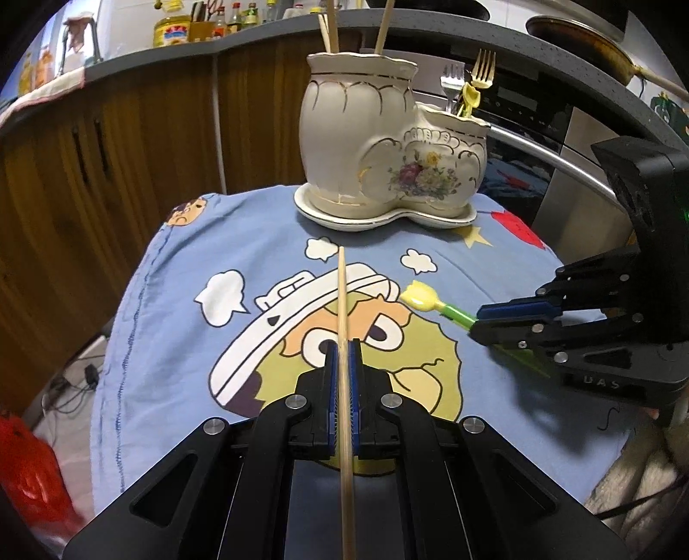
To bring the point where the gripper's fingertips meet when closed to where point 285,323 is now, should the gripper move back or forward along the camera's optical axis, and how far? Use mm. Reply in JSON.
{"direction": "forward", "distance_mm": 28}

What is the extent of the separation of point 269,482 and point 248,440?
22mm

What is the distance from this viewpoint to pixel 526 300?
143 millimetres

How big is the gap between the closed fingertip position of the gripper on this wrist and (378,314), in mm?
48

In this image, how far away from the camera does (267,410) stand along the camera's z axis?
0.244 ft

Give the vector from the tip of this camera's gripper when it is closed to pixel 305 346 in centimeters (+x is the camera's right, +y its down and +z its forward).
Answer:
(-2.2, 0.1, 1.7)

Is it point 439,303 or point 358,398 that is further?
point 439,303

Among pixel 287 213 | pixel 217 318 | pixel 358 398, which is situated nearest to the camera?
pixel 358 398

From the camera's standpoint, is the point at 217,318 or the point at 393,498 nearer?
the point at 393,498

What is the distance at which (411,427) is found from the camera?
6.5 centimetres

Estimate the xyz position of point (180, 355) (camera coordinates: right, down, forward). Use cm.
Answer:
(-9.5, 4.1, 12.9)

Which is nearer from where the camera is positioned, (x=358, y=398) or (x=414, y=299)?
(x=358, y=398)

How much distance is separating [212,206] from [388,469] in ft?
0.86

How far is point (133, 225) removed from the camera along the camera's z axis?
0.55 metres

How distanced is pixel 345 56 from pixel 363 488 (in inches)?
9.46

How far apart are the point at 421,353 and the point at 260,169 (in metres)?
0.69

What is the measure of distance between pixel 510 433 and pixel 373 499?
8.5 centimetres

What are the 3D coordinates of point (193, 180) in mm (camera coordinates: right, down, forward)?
(-468, -321, 678)

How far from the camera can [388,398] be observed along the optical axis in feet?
0.26

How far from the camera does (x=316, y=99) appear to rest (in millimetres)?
152

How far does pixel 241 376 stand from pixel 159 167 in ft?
2.38

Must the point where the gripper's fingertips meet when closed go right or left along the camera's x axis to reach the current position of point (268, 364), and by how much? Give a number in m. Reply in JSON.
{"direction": "left", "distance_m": 0.042}

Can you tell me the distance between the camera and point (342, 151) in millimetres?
168

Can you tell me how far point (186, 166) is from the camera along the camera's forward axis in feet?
2.07

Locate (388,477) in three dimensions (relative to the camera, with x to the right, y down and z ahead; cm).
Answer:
(2.0, 8.8, 9.7)

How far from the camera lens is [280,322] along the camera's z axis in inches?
6.24

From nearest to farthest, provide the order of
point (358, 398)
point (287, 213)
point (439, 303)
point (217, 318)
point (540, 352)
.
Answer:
point (358, 398), point (540, 352), point (217, 318), point (439, 303), point (287, 213)
